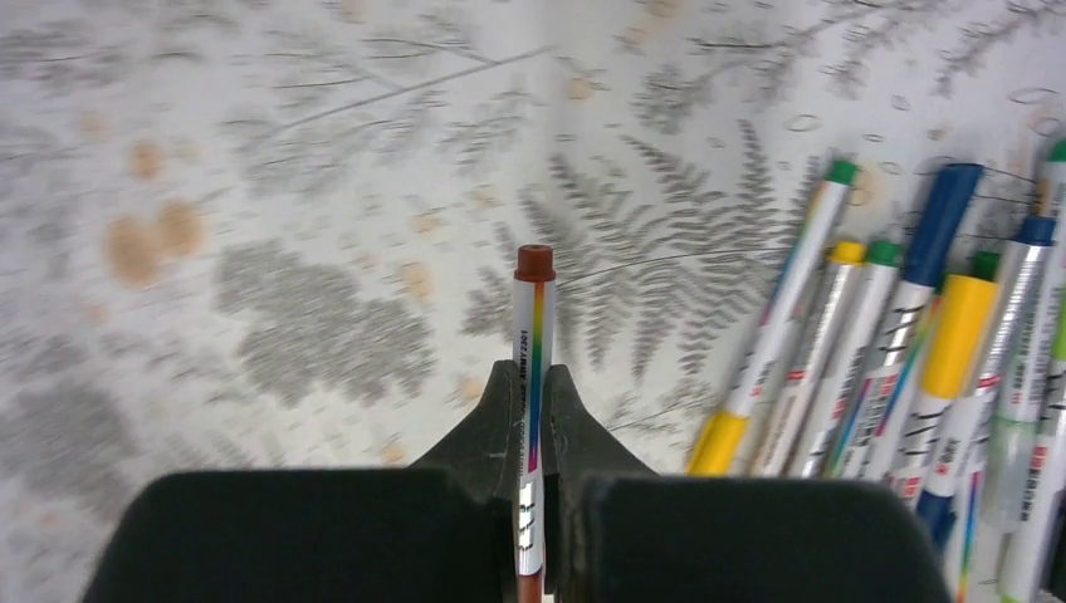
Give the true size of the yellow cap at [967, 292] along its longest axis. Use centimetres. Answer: 4.1 cm
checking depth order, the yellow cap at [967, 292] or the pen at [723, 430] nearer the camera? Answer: the yellow cap
